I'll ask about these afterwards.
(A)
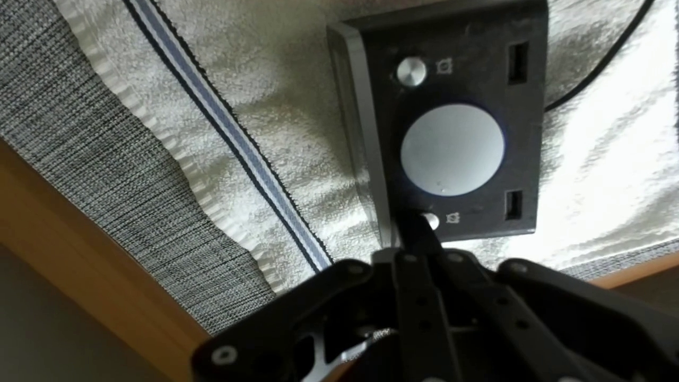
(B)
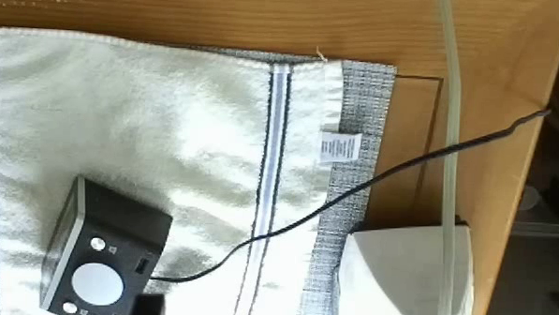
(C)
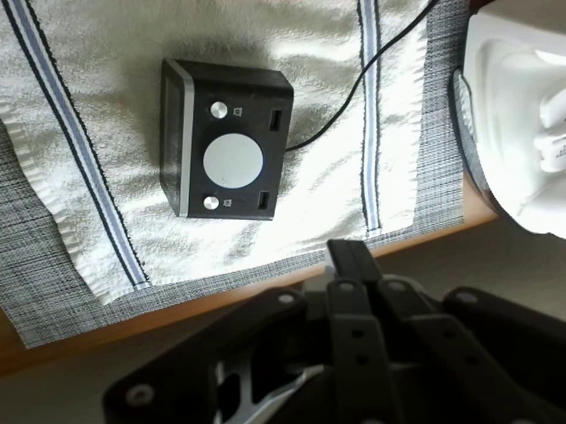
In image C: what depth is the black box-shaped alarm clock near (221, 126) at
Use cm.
27
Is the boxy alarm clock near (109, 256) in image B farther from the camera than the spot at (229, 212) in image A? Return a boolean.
True
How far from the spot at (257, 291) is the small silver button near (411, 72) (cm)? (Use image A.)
21
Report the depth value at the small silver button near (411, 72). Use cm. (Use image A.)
14
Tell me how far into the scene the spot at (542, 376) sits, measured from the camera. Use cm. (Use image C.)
11
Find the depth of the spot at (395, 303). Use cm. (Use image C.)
12
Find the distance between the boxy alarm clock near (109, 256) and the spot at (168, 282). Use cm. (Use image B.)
10
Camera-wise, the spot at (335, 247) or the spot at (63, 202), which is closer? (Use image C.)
spot at (335, 247)
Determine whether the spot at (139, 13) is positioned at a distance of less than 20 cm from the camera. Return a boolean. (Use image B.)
False
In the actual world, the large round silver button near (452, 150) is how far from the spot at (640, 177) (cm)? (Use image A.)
15
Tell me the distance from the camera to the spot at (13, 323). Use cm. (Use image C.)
39
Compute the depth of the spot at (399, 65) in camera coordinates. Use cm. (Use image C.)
35
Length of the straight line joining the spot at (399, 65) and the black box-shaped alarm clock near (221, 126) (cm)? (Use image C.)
16
